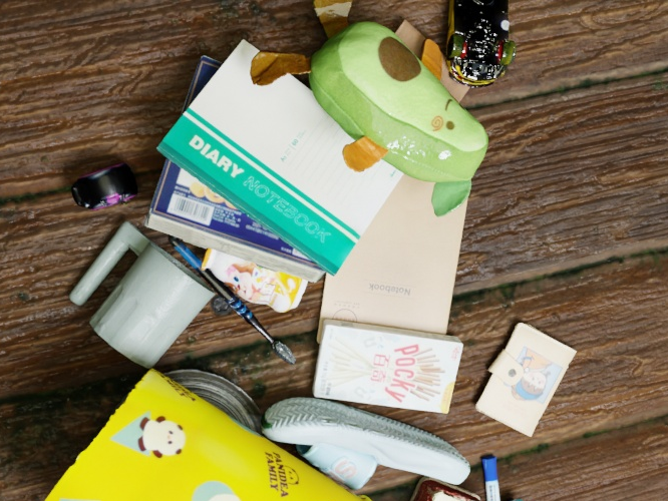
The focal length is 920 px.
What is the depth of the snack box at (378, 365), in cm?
102.2
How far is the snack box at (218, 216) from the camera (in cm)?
93.2
